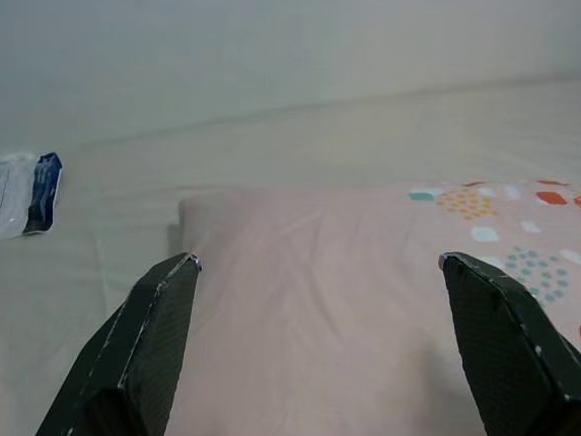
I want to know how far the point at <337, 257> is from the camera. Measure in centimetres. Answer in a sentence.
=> The depth of the point at <337, 257> is 36.2 centimetres.
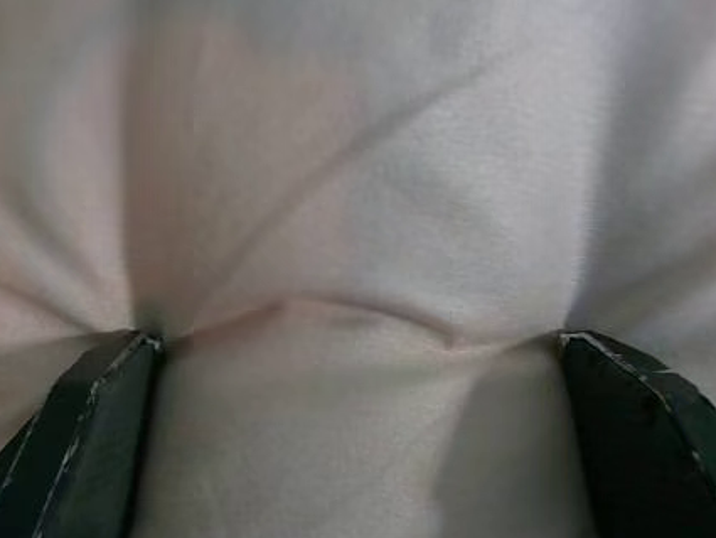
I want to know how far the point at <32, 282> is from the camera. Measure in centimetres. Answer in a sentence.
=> The depth of the point at <32, 282> is 10.1 centimetres.
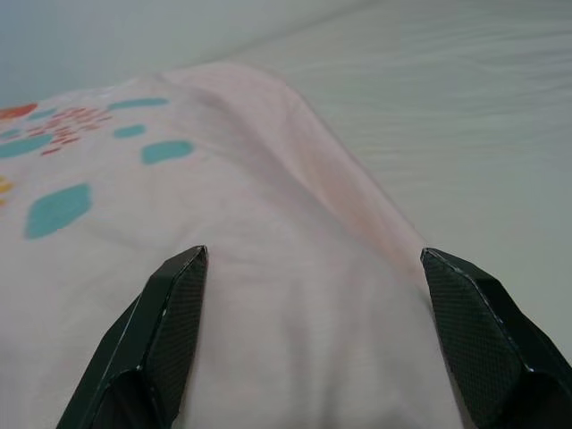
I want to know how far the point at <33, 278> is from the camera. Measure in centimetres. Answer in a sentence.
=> The depth of the point at <33, 278> is 11.3 centimetres.
